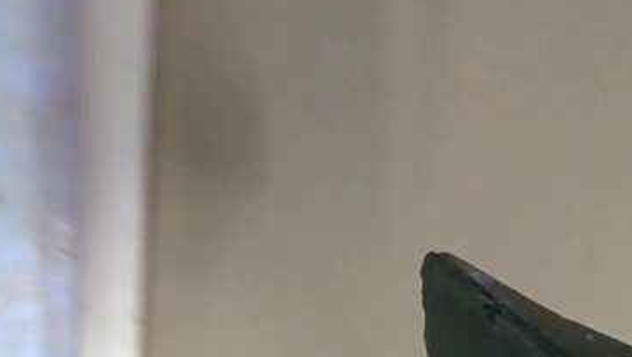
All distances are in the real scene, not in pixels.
If I drew a straight line from the spot at (288, 181) to the spot at (328, 342), how long would it be?

2.1 in

How much distance separates the camera from the spot at (188, 291)?

8.1 in

farther from camera: the spot at (65, 58) or the spot at (328, 342)?

the spot at (328, 342)

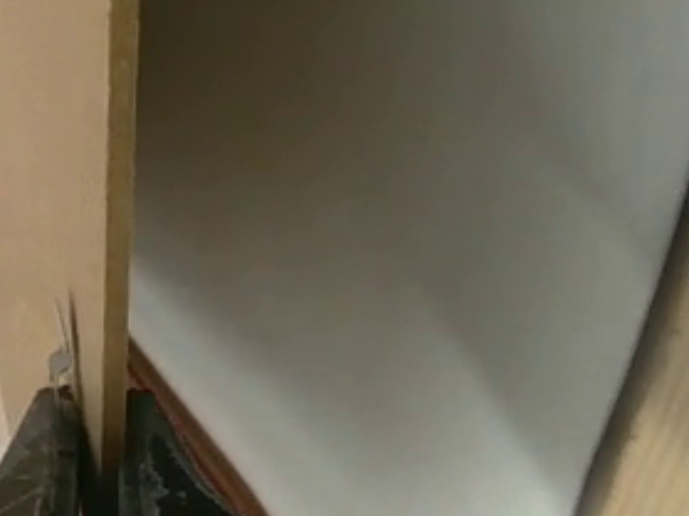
If I drew a straight line from the spot at (608, 230) to the spot at (663, 280), how long would it be?

0.4 in

How much distance separates the camera from the spot at (391, 275)?

8.8 in

farther from camera: the spot at (608, 230) or the spot at (507, 420)?

the spot at (507, 420)

